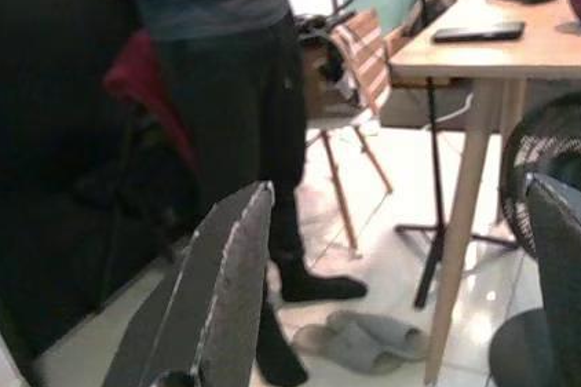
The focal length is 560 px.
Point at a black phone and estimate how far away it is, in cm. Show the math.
Location: (511, 29)
Edge pixels: (432, 37), (523, 29)
Size in the image = √((523 − 432)² + (37 − 29)²) = 91 px
True size ≈ 15.5 cm
Distance = focal length × true size ÷ size in the image = 560 × 15.5 ÷ 91 = 95.4 cm
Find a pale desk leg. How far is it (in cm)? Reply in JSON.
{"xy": [481, 117], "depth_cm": 95.3}
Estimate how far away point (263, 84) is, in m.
1.069
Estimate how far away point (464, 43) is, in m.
0.965
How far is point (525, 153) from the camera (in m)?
0.928
